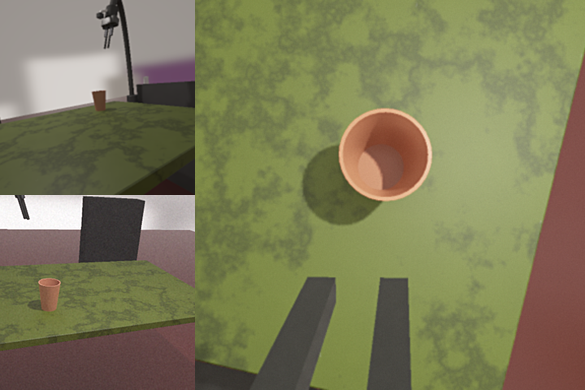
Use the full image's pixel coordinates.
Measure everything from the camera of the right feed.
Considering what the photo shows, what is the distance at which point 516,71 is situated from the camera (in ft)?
1.69

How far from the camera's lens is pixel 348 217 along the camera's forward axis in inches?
19.52

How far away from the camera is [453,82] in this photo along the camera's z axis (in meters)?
0.51

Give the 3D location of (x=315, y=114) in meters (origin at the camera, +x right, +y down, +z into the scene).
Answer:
(-0.084, -0.091, 0.499)

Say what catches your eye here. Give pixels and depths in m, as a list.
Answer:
- cup (385, 154): 0.497 m

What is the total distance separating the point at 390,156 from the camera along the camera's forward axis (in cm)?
49.8

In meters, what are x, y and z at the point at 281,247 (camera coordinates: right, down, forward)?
(-0.120, 0.058, 0.490)

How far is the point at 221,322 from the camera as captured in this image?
1.583 ft

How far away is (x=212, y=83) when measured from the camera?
493 mm

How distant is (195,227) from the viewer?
48.5 centimetres

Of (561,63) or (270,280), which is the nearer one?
(270,280)

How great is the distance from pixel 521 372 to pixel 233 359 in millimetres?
888

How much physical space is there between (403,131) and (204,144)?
0.23m

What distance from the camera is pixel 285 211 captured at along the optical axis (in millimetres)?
492

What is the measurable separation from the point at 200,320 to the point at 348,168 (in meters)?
0.24

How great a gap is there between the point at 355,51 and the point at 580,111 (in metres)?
0.89
